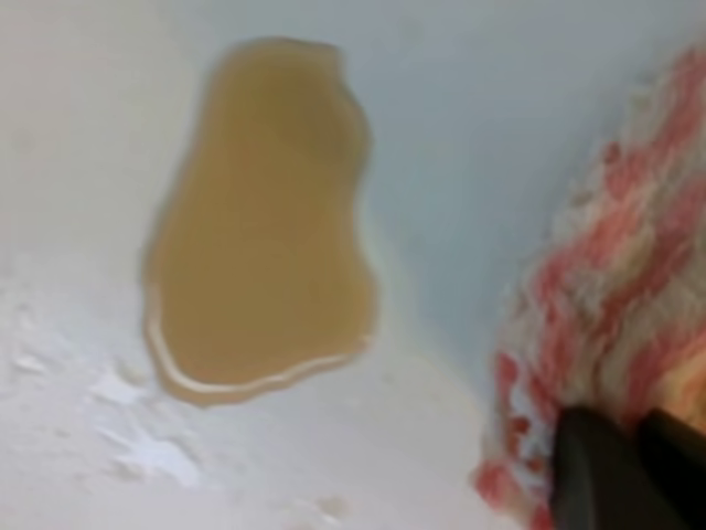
Let me know whether point (637,23) is farther from the camera than 330 millimetres. (yes/no)
no
Depth to point (21,465), please. [mm] Tell me briefly.
Close to 202 millimetres.
Is the camera more than 300 millimetres away from point (30,86)? (yes/no)
no
What is the distance between the camera and point (563,197) (mm)? Answer in a sentence.
It's about 152 millimetres away.
